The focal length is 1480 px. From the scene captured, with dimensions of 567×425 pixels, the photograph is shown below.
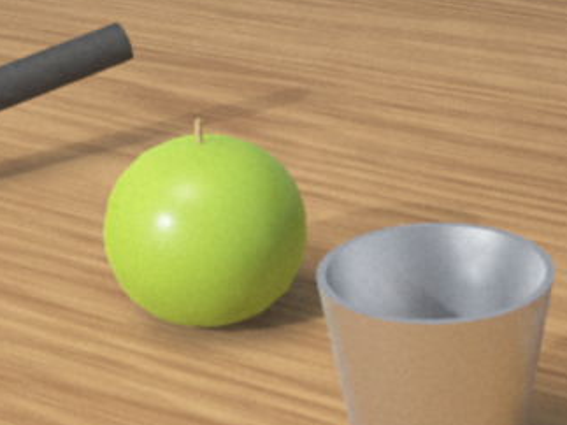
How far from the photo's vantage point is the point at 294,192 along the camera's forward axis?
2.037ft

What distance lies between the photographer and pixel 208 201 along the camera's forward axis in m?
0.595

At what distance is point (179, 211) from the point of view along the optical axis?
59.4cm

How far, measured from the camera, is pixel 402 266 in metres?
0.532

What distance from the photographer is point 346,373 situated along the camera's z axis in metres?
0.493

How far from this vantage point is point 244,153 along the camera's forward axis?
61.5 cm

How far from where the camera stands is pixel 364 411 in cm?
49.3

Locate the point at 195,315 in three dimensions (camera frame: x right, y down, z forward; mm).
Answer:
(-35, 42, 611)

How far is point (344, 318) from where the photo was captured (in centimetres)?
47.7

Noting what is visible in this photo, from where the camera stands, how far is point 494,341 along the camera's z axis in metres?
0.467
